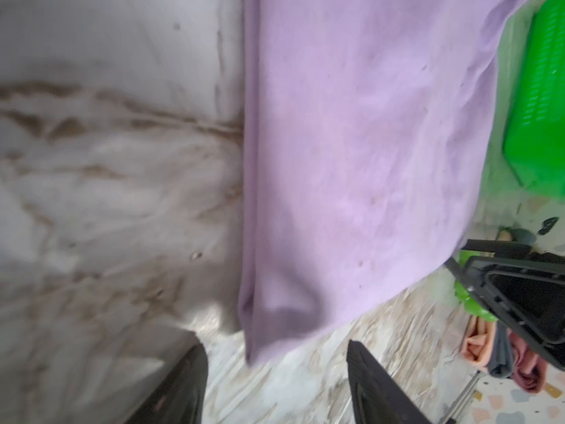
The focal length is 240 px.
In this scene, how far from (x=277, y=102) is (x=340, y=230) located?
5.4 cm

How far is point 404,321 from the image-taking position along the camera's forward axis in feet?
0.731

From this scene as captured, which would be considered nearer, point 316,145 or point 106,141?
point 106,141

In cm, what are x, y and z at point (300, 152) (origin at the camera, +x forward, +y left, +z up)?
(8.7, -0.6, 2.0)

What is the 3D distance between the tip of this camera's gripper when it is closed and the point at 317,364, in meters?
0.069

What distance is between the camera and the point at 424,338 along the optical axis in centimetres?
26.8

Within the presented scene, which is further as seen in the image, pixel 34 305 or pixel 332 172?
pixel 332 172

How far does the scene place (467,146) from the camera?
0.174 meters

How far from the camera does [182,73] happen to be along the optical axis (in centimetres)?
7.5

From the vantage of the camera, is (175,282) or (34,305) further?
(175,282)

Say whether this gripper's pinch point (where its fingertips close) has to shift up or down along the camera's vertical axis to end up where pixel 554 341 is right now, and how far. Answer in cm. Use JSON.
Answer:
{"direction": "down", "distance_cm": 2.4}

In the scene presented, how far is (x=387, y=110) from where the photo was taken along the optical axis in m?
0.107

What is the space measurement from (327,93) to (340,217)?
45 mm

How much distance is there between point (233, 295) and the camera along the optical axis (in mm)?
100

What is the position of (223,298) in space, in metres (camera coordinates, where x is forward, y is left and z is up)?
(0.097, 0.025, -0.034)

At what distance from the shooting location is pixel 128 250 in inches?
2.88

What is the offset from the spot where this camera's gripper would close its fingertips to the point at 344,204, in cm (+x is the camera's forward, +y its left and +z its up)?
(0.9, -2.9, 5.8)

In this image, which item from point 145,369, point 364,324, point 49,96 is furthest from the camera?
point 364,324

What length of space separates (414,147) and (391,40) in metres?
0.047

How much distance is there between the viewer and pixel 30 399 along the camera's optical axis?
2.45 inches

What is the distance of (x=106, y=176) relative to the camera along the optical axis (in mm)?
67

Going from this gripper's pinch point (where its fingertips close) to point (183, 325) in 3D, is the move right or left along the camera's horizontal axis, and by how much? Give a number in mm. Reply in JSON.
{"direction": "left", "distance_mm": 34}

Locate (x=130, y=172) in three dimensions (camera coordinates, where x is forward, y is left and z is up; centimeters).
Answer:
(7.0, 4.6, 1.1)

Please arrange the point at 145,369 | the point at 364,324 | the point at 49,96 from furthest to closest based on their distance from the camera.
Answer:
the point at 364,324 → the point at 145,369 → the point at 49,96

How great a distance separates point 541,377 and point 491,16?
19.41 inches

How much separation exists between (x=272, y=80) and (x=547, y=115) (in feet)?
1.302

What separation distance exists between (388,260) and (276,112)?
0.316 ft
